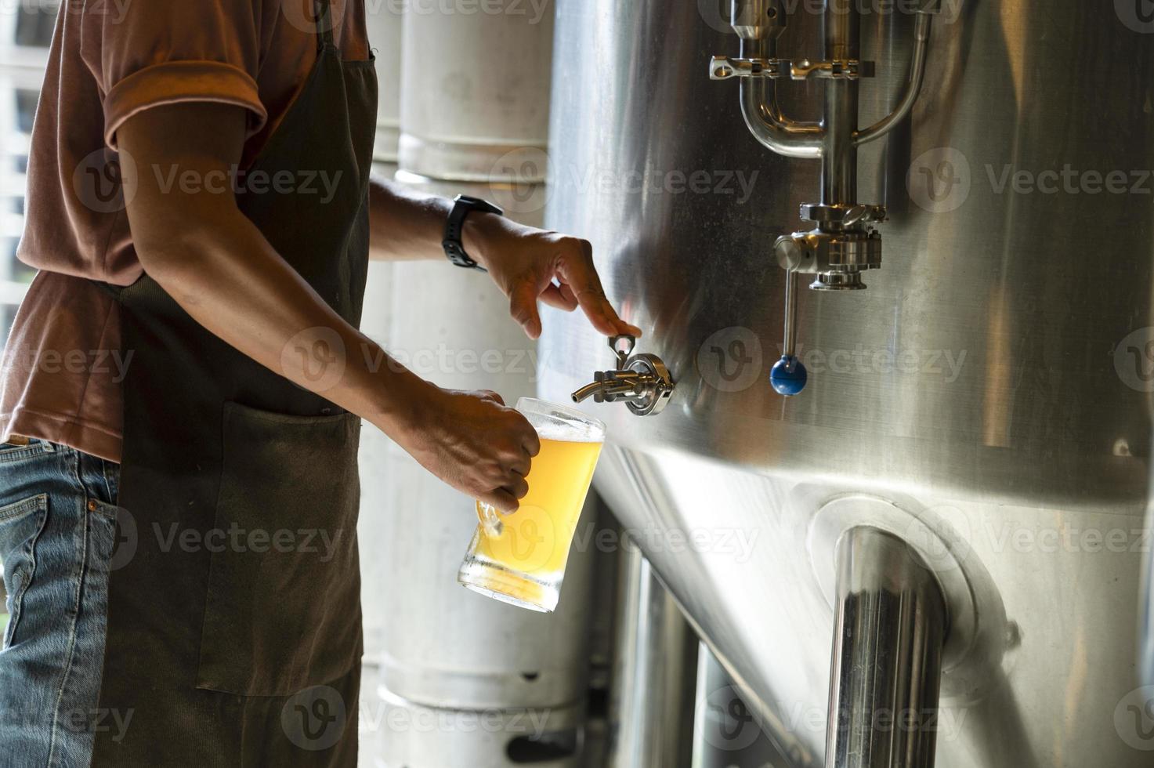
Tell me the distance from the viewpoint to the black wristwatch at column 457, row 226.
approximately 1569 mm
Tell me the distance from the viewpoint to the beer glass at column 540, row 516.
approximately 1330 mm
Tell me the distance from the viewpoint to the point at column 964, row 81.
approximately 1246 mm
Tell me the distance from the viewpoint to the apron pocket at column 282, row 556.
approximately 1379 mm
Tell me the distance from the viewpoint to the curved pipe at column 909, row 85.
approximately 1245 mm
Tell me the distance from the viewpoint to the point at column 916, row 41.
approximately 1241 mm
